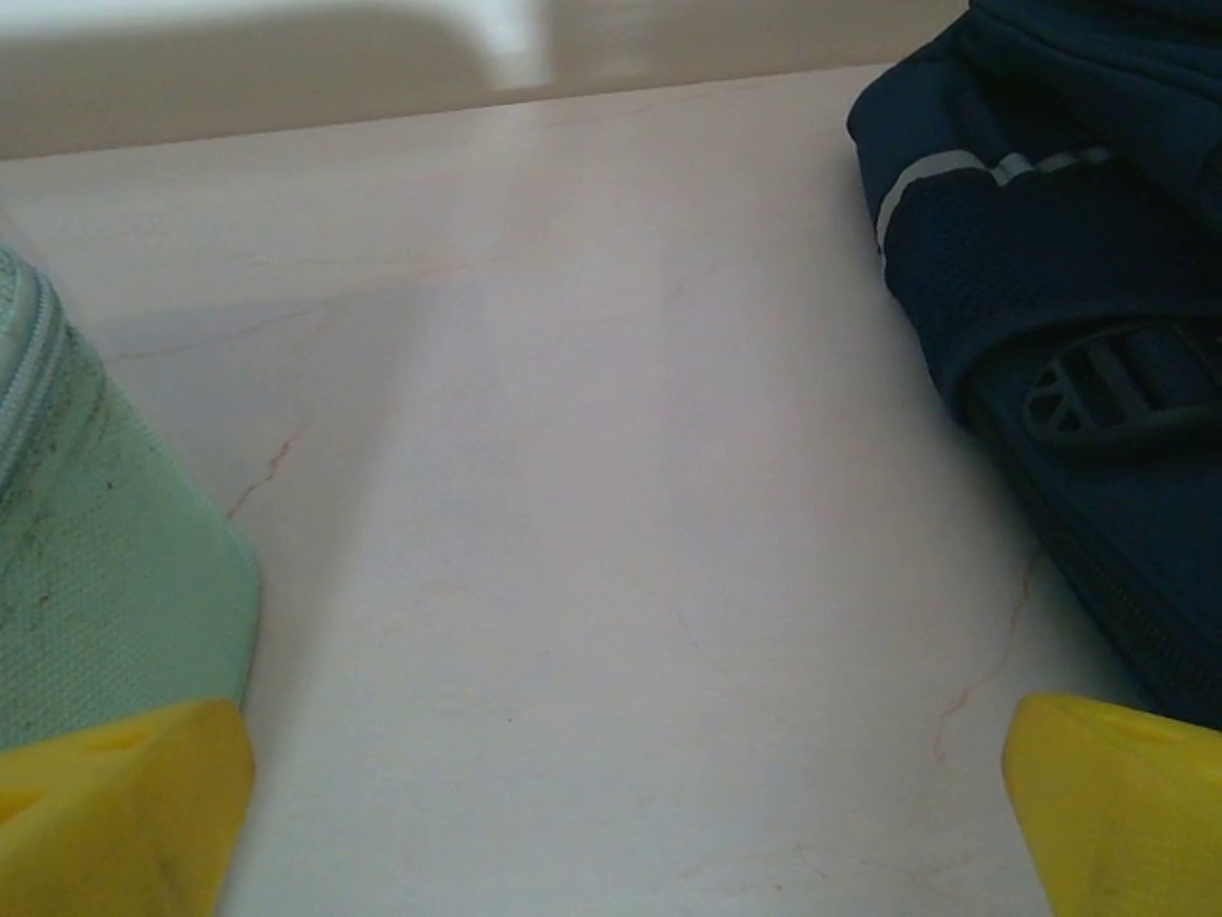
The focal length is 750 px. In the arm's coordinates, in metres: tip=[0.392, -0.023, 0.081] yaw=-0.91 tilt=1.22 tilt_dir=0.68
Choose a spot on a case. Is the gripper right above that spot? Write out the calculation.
Case: at (96, 554)
Spot straight below the gripper: (640, 885)
Gap right in the picture: about -0.092 m
Gap up in the picture: about 0.037 m
Picture right, in the arm's axes = (cos(yaw), sin(yaw)) = (cos(-0.91), sin(-0.91)) = (0.614, -0.790)
Picture up, in the arm's axes = (-sin(yaw), cos(yaw)) = (0.790, 0.614)
Move = gap right * picture right + gap up * picture up = -0.092 * (0.614, -0.790) + 0.037 * (0.790, 0.614) = (-0.027, 0.095) m
Goal = tip + move = (0.392, -0.023) + (-0.027, 0.095) = (0.365, 0.072) m
Distance to move = sqrt((-0.027)^2 + 0.095^2) = 0.099 m
Lined up (within 0.02 m)? 0.099 >= 0.02, so no
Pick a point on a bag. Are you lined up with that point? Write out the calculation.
Bag: at (1070, 287)
Spot straight below the gripper: (640, 885)
Gap right in the picture: about 0.109 m
Gap up in the picture: about 0.116 m
Picture right, in the arm's axes = (cos(yaw), sin(yaw)) = (cos(-0.91), sin(-0.91)) = (0.614, -0.790)
Picture up, in the arm's axes = (-sin(yaw), cos(yaw)) = (0.790, 0.614)
Move = gap right * picture right + gap up * picture up = 0.109 * (0.614, -0.790) + 0.116 * (0.790, 0.614) = (0.159, -0.015) m
Goal = tip + move = (0.392, -0.023) + (0.159, -0.015) = (0.551, -0.038) m
Distance to move = sqrt(0.159^2 + (-0.015)^2) = 0.160 m
Lined up (within 0.02 m)? 0.160 >= 0.02, so no
